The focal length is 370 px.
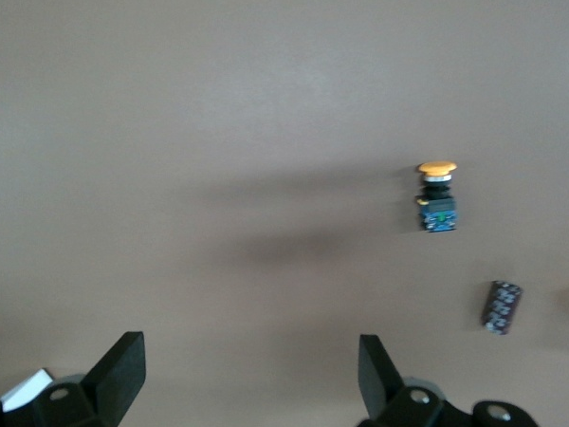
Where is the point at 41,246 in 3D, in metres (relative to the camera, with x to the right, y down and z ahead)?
(-0.327, 0.044, 0.485)

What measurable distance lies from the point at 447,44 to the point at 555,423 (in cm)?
53.4

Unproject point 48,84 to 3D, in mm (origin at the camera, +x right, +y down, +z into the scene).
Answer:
(-288, -157, 439)

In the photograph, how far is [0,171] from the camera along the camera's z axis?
18.29 inches

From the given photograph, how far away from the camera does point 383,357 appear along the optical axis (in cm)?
12.8

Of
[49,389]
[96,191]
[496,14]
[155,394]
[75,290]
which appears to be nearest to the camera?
[49,389]

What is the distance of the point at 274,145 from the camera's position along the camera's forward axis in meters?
0.447

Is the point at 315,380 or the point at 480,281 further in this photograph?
the point at 315,380

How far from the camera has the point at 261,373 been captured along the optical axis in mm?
516

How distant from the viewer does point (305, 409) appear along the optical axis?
52.7cm

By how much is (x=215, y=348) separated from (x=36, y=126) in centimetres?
37.2

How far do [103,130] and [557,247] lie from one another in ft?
1.924

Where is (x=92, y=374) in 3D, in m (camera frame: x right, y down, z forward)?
(-0.062, 0.052, 0.117)

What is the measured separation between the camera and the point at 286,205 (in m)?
0.463

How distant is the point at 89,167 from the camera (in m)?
0.460

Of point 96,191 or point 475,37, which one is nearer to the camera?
point 475,37

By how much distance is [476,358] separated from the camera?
19.71 inches

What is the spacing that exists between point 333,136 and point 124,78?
0.855 ft

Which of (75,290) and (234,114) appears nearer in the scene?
(234,114)

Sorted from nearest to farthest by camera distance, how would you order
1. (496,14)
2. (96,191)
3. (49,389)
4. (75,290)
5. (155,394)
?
(49,389) → (496,14) → (96,191) → (75,290) → (155,394)

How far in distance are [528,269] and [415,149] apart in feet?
0.709

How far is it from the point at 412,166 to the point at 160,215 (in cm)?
32.1

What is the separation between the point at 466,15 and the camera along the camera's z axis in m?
0.409
